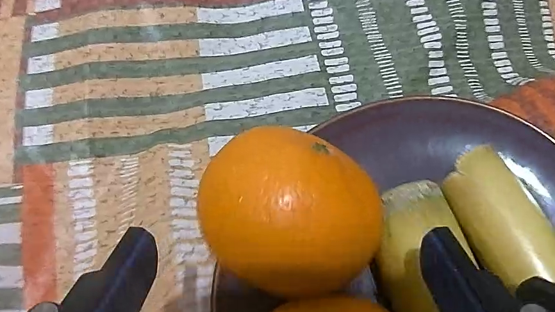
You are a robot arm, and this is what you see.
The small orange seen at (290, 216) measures 0.064 m across.
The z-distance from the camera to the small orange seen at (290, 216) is 0.117 m.
